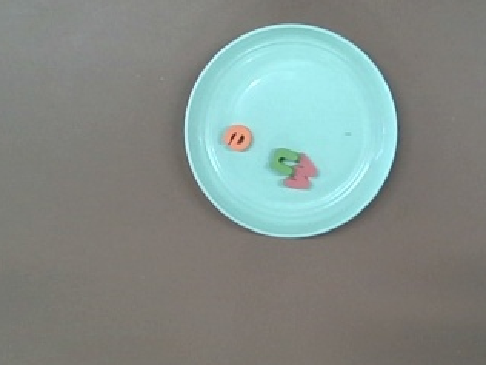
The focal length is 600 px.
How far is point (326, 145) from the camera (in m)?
0.58
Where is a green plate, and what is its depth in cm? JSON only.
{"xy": [312, 77], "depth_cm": 56.6}
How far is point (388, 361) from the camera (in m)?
0.61
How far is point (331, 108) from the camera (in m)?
0.57
